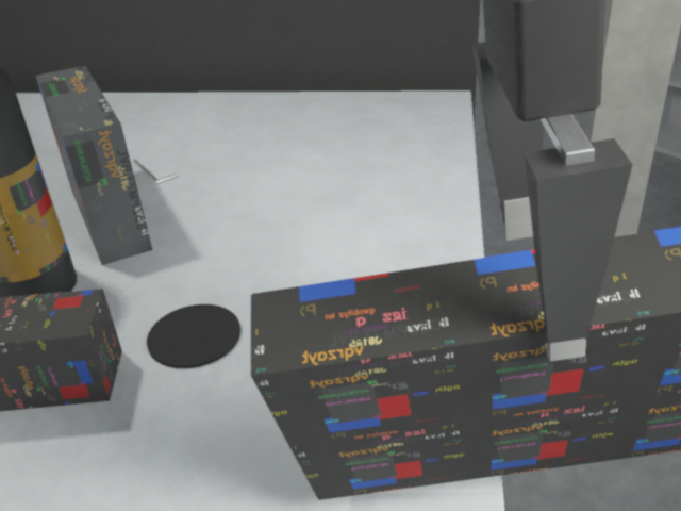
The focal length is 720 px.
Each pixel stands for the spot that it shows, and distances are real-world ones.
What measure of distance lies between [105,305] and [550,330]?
45.0 centimetres

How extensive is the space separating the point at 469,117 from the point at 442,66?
15.2 cm

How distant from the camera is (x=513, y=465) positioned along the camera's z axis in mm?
500

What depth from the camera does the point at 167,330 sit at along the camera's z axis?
28.62 inches

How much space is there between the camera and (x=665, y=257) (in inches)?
14.84

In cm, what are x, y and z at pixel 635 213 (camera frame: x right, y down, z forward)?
(77.7, -11.1, 188.9)

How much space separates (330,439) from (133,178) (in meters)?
0.461

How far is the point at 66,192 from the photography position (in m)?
0.981

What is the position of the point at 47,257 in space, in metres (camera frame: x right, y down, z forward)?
(-0.302, 0.002, 0.755)

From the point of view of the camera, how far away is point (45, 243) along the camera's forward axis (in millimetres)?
748

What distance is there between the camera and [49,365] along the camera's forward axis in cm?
62.7

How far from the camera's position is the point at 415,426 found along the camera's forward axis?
43.7 centimetres

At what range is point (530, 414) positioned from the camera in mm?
437

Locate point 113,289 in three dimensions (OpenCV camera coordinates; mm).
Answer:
(-248, 37, 796)

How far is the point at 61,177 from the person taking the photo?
3.337 ft

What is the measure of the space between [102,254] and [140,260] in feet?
0.138
